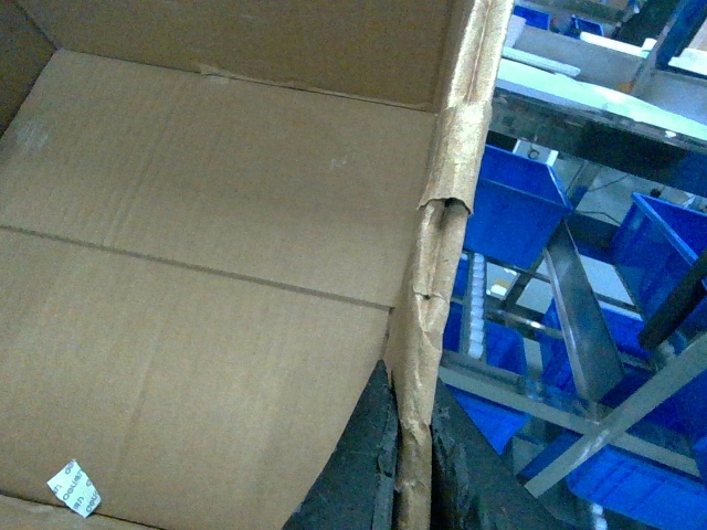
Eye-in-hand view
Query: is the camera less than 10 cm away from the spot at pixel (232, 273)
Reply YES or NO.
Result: NO
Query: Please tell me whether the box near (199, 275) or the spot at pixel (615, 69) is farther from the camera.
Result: spot at pixel (615, 69)
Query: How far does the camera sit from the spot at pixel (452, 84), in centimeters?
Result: 10.3
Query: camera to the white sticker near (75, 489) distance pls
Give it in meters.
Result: 0.245
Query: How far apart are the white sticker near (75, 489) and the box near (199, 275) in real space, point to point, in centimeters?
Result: 13.5
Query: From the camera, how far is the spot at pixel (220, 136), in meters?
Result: 0.313
